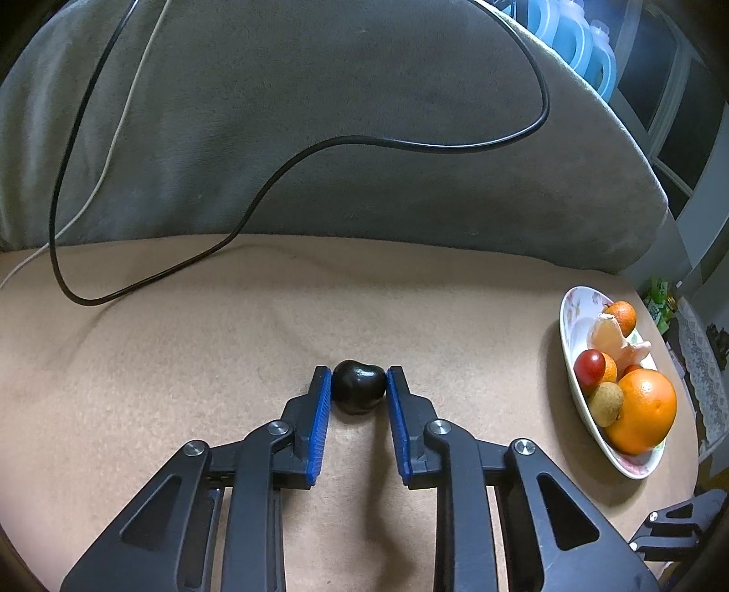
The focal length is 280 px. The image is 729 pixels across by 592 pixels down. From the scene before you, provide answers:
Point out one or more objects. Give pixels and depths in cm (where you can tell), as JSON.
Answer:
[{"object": "black cable", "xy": [273, 177]}, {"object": "grey cushion", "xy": [318, 113], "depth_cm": 12.4}]

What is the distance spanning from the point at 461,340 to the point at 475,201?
4.22 inches

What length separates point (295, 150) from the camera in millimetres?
140

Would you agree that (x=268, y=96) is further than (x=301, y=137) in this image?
No

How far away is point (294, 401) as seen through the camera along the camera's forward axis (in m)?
0.096

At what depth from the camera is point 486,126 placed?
0.140 meters

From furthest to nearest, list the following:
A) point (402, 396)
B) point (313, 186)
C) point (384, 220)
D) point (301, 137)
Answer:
point (384, 220), point (313, 186), point (301, 137), point (402, 396)

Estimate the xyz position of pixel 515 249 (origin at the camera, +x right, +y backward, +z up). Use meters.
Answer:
(0.156, -0.245, 0.053)

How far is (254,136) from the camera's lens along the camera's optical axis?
12.7cm

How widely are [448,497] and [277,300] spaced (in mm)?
126

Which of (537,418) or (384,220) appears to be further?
(384,220)

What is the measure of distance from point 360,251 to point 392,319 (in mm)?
58

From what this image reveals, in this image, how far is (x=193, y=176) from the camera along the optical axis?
135 mm

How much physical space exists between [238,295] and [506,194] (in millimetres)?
205

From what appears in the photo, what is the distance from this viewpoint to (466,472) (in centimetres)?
5.9

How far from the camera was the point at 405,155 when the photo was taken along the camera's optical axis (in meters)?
0.154

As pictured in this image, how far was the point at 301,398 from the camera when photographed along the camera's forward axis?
98mm

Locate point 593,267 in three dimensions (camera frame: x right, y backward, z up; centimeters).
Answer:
(33.6, -29.7, 5.2)
